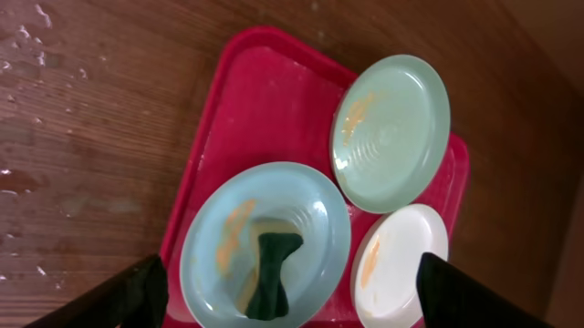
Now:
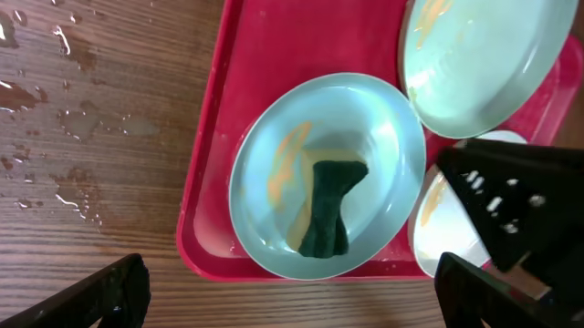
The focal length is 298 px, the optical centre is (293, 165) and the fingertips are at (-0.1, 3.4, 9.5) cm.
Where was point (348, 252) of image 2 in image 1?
[288, 314]
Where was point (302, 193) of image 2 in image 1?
[251, 261]
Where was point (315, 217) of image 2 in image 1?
[261, 282]
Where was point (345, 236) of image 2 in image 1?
[285, 299]
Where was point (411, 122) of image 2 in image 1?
[337, 201]
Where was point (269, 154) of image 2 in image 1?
[218, 226]
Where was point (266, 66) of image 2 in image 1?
[229, 156]
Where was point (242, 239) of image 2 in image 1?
[190, 305]
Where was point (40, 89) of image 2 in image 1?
[44, 176]
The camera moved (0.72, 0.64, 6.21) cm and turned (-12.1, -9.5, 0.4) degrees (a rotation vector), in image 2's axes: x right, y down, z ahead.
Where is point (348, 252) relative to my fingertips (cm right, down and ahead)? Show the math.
In image 1: (288, 314)
Lens distortion: small, but there's too little parallax to triangulate reliably
Depth by eye: about 29.1 cm
Right of the camera = (x - centre x) * depth / focal length = (348 - 293) * 29.1 / 298 = 5.4 cm
Down from the camera = (y - centre y) * depth / focal length = (252 - 165) * 29.1 / 298 = 8.5 cm
From the fingertips = (right, down, depth) - fingertips = (5.4, 8.5, 29.1) - (-0.1, 3.4, 9.5) = (5.5, 5.1, 19.6) cm
Between the fingers? no
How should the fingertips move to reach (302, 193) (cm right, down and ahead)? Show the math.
In image 1: (251, 261)
Lens distortion: small
Corrected for the turn = (251, 261) rotated by (12.1, 9.5, -0.4) degrees = (302, 194)
Shift in y = 194 - 193 = 1 px, too small to triangulate
Depth by eye: about 25.8 cm
Right of the camera = (x - centre x) * depth / focal length = (302 - 293) * 25.8 / 298 = 0.8 cm
Down from the camera = (y - centre y) * depth / focal length = (193 - 165) * 25.8 / 298 = 2.4 cm
From the fingertips = (right, down, depth) - fingertips = (0.8, 2.4, 25.8) - (-0.1, 3.4, 9.5) = (0.9, -1.0, 16.3) cm
Between the fingers? no
